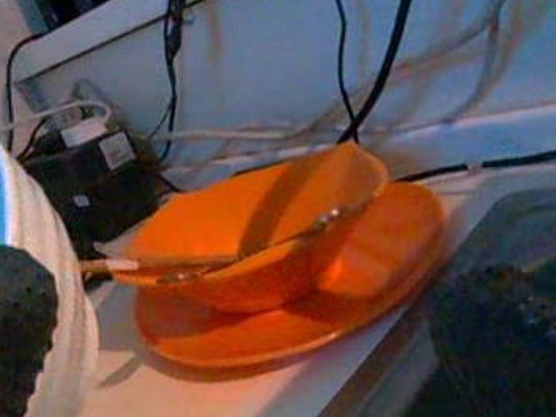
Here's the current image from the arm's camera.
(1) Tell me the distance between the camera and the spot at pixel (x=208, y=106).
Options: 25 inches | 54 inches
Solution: 25 inches
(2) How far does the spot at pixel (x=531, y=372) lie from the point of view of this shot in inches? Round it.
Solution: 3 inches
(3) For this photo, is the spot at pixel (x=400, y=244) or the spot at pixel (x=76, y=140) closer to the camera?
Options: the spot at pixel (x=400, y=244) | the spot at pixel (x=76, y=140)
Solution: the spot at pixel (x=400, y=244)
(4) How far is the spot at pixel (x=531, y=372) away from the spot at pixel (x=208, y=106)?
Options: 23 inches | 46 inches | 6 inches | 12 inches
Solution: 23 inches
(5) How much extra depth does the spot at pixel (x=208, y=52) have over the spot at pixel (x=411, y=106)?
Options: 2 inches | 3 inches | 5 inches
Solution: 3 inches
